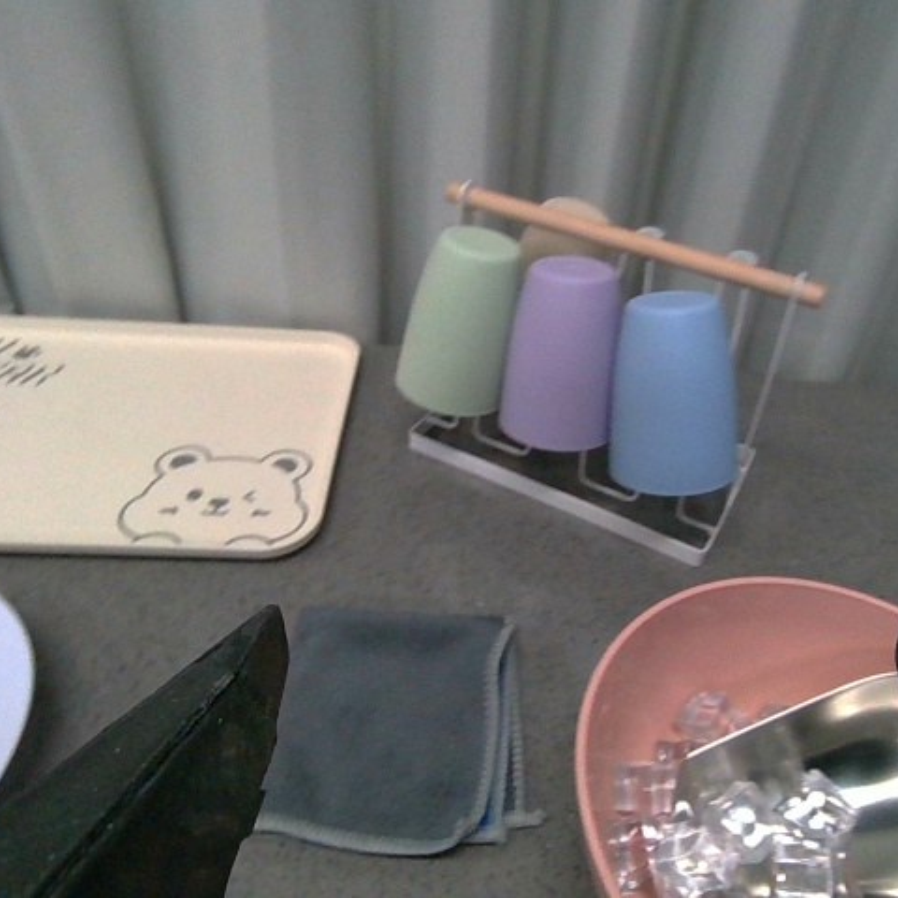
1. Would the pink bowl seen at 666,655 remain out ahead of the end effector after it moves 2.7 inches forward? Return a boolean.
True
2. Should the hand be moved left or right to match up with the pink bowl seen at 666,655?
Right.
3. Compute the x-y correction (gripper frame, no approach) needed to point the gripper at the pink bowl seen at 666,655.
Right by 2.3 inches, down by 6.7 inches.
